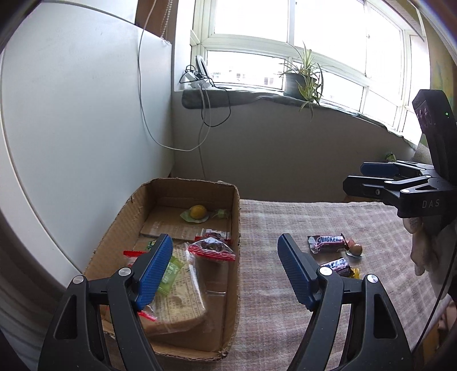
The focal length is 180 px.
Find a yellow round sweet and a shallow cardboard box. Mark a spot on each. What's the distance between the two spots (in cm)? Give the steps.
Yellow round sweet: at (199, 211), depth ≈ 30.1 cm
Shallow cardboard box: at (170, 196), depth ≈ 32.3 cm
Difference in the image plane ≈ 6.4 cm
Depth difference = 32.3 - 30.1 = 2.2 cm
Distance = sqrt(difference in the image plane^2 + depth difference^2) = sqrt(6.4^2 + 2.2^2) = 6.8 cm
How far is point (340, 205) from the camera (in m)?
0.365
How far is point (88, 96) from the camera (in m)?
0.177
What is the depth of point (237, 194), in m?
0.276
